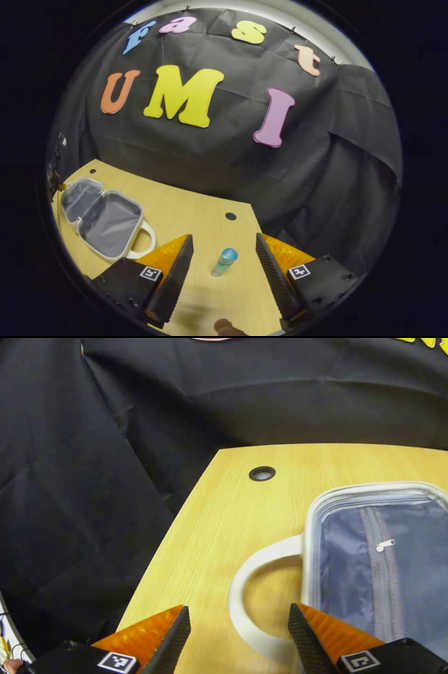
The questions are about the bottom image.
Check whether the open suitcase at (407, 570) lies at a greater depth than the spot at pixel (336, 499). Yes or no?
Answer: No
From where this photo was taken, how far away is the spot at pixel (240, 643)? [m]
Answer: 0.151 meters
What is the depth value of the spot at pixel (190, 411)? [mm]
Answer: 465 millimeters
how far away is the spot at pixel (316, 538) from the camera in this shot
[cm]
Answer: 18.0 centimeters
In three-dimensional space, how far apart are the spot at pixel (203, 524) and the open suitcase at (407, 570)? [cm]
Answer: 26.0 centimeters
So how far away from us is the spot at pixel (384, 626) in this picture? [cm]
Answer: 10.6 centimeters
